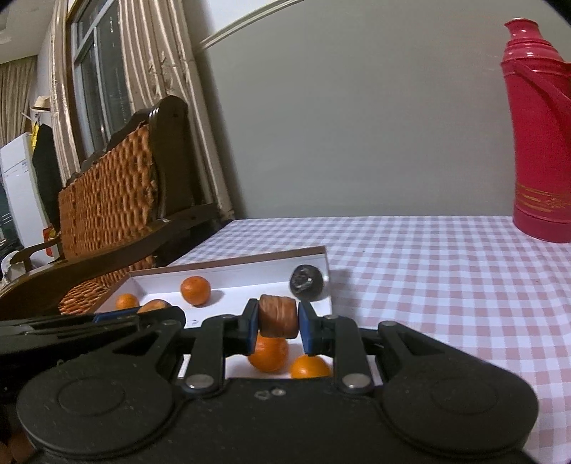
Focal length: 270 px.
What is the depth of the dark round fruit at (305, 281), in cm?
30.9
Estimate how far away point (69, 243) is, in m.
1.263
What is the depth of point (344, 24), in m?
0.403
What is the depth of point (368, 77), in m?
0.435
